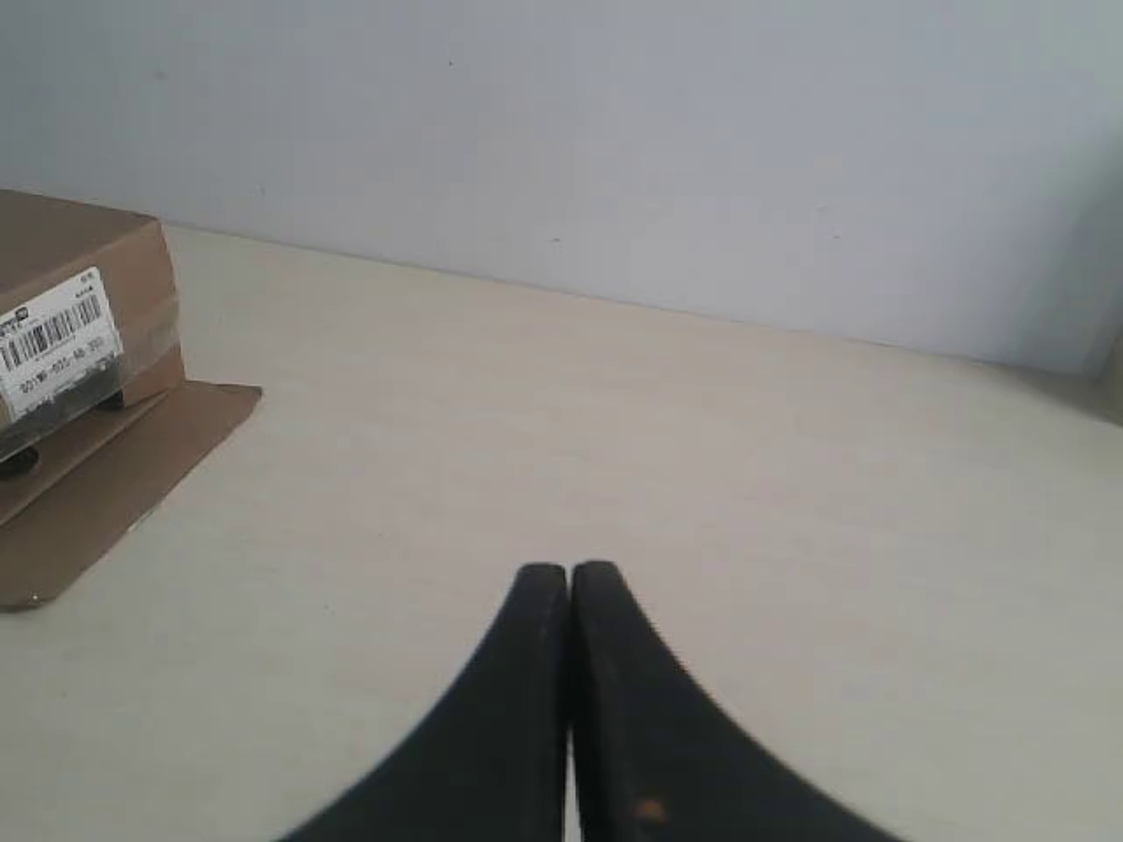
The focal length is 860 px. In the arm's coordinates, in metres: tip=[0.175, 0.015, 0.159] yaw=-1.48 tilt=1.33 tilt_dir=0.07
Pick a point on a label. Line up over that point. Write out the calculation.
Label: at (53, 344)
Where the gripper would land: below the picture
Offset right in the picture ≈ -0.209 m
Offset up in the picture ≈ 0.249 m
Picture right, in the arm's axes = (cos(yaw), sin(yaw)) = (cos(-1.48), sin(-1.48)) = (0.091, -0.996)
Picture up, in the arm's axes = (-sin(yaw), cos(yaw)) = (0.996, 0.091)
Move = offset right × picture right + offset up × picture up = -0.209 × (0.091, -0.996) + 0.249 × (0.996, 0.091) = (0.229, 0.231) m
Target = tip + move = (0.175, 0.015) + (0.229, 0.231) = (0.404, 0.246) m
Distance to move = √(0.229² + 0.231²) = 0.325 m
Lined up already (within 0.02 m)? 0.325 ≥ 0.02, so no
